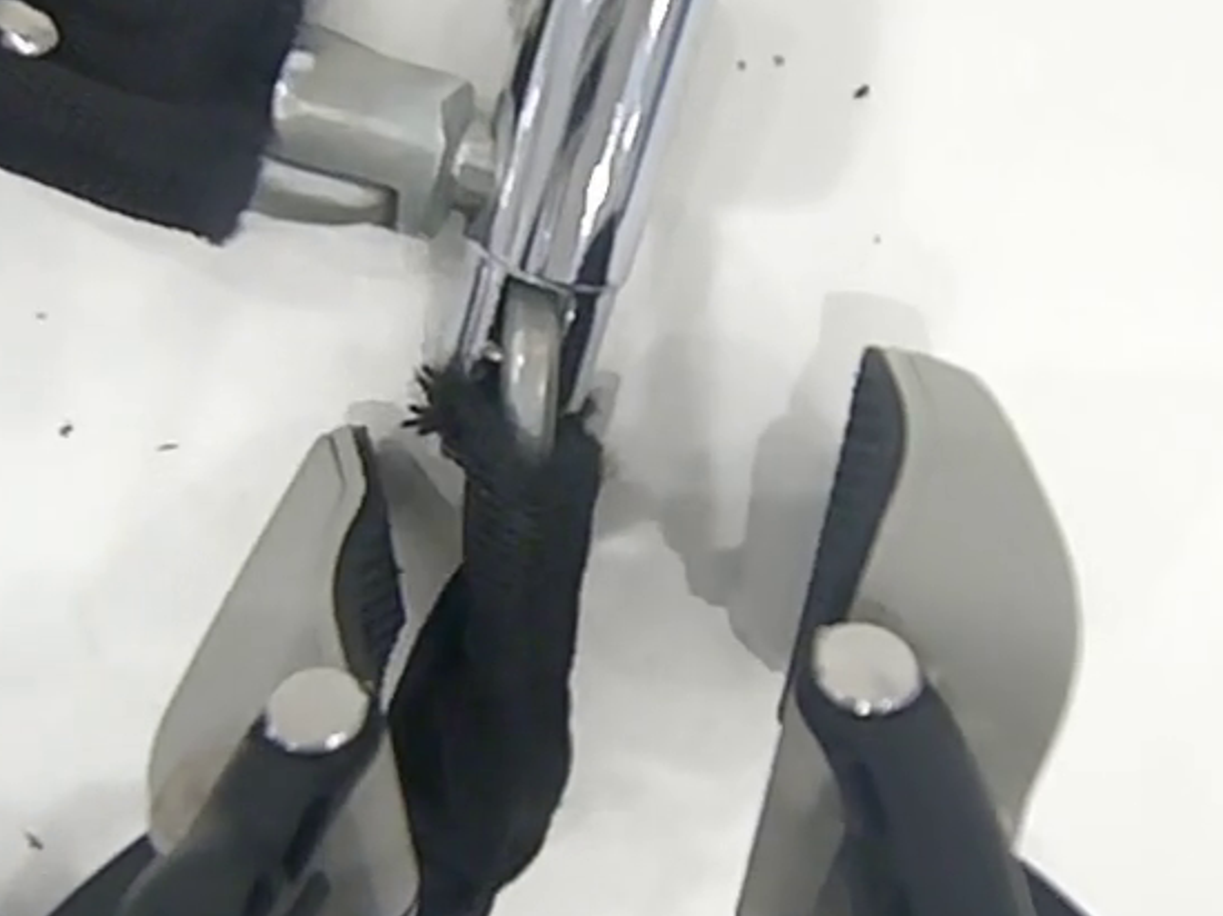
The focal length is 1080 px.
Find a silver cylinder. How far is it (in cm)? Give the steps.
Pixel: (608, 16)
Edge pixels: (501, 137), (650, 184)
Apparent size = √((650 - 501)² + (184 - 137)²) = 156 px
Physical size ≈ 1.5 cm
Distance from the camera = focal length · physical size / apparent size = 1080 · 1.5 / 156 = 10.4 cm
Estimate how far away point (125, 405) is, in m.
0.127
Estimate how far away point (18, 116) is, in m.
0.094
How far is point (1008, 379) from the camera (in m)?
0.124
